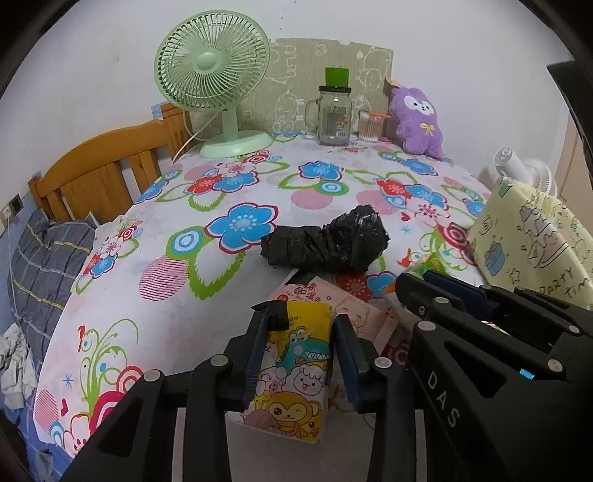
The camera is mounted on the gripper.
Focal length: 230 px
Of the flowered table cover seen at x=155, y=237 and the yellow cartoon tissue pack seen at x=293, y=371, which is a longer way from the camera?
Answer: Farther: the flowered table cover
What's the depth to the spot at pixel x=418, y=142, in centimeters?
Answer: Roughly 44.4 centimeters from the viewpoint.
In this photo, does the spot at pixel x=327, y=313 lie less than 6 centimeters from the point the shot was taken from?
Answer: no
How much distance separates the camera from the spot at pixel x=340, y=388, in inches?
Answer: Its depth is about 5.0 inches.
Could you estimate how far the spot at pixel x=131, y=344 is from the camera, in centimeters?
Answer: 14.1 centimeters.
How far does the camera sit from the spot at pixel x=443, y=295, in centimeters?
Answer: Somewhere near 9.5 centimeters.
